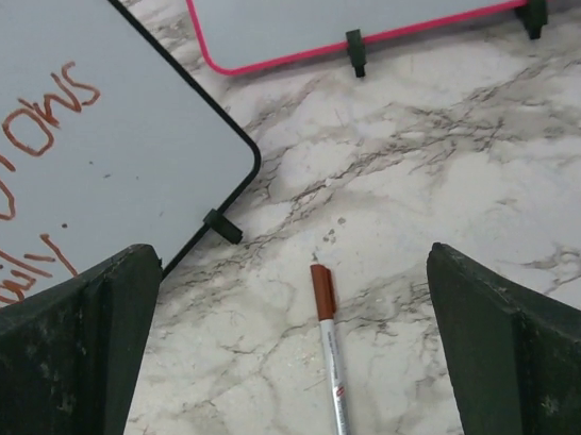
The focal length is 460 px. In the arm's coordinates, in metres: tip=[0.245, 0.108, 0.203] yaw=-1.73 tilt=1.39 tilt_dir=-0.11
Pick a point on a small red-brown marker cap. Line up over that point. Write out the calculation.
Small red-brown marker cap: pixel (326, 299)
Going straight down, the gripper lands at: (375, 359)
Gap right in the picture ≈ -0.031 m
Gap up in the picture ≈ 0.042 m
Picture right, in the arm's axes = (cos(yaw), sin(yaw)) = (cos(-1.73), sin(-1.73)) = (-0.159, -0.987)
Picture up, in the arm's axes = (-sin(yaw), cos(yaw)) = (0.987, -0.159)
Move = gap right × picture right + gap up × picture up = -0.031 × (-0.159, -0.987) + 0.042 × (0.987, -0.159) = (0.046, 0.024) m
Target = tip + move = (0.245, 0.108) + (0.046, 0.024) = (0.291, 0.132) m
Length of the move = √(0.046² + 0.024²) = 0.052 m
Lined up before moving (within 0.02 m)? 0.052 ≥ 0.02, so no
